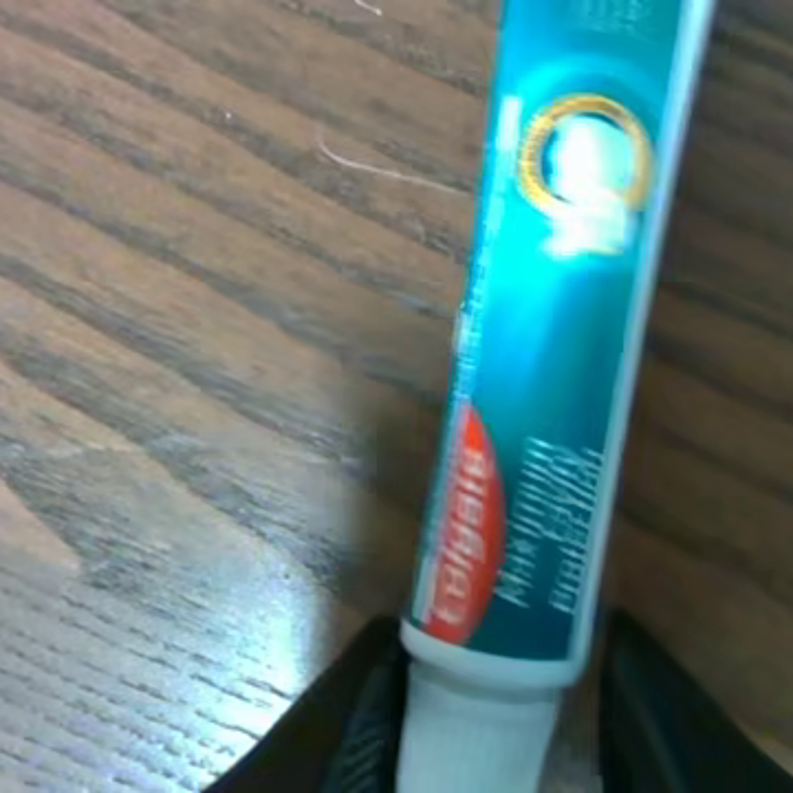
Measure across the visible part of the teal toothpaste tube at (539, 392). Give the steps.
Actual span ≈ 1.9 cm
Endpoints: (454, 376), (629, 410)
Apparent span = √((629 − 454)² + (410 − 376)²) = 178 px
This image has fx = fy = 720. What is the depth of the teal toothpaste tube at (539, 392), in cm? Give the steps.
Depth = focal length × actual span / apparent span = 720 × 1.9 / 178 = 7.7 cm
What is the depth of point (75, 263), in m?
0.101
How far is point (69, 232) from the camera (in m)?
0.101
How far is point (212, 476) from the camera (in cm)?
10.0
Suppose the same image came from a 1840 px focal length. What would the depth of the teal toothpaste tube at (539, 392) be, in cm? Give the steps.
Depth = focal length × actual span / apparent span = 1840 × 1.9 / 178 = 19.6 cm
